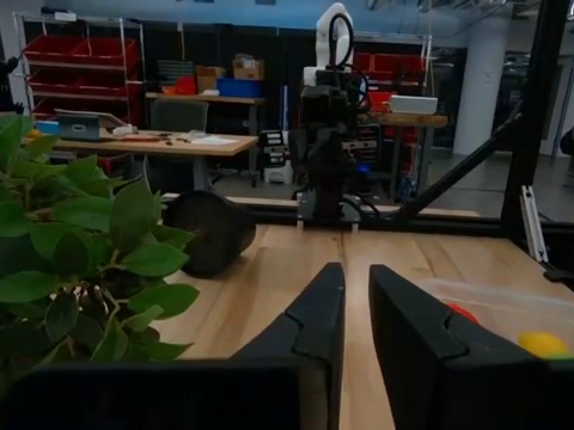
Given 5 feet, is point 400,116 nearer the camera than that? no
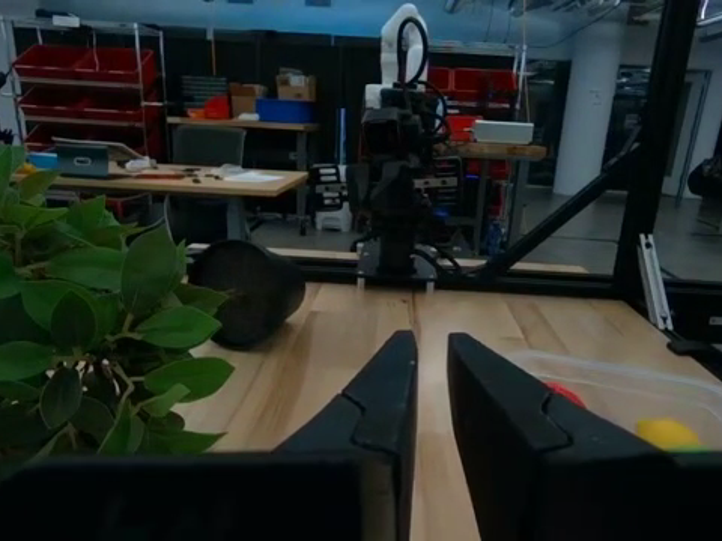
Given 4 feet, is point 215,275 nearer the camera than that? yes
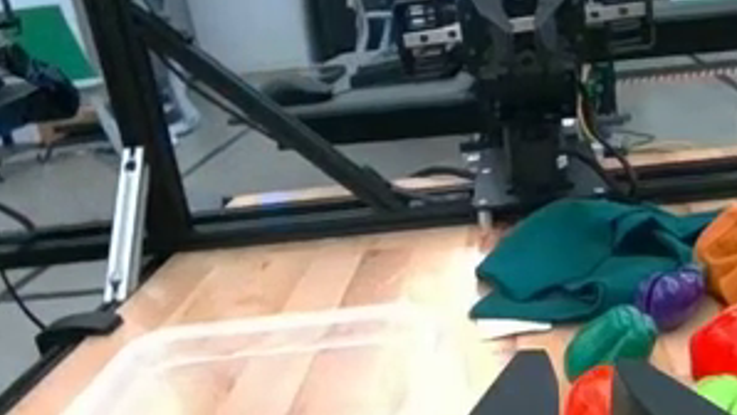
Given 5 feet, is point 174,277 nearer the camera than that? yes
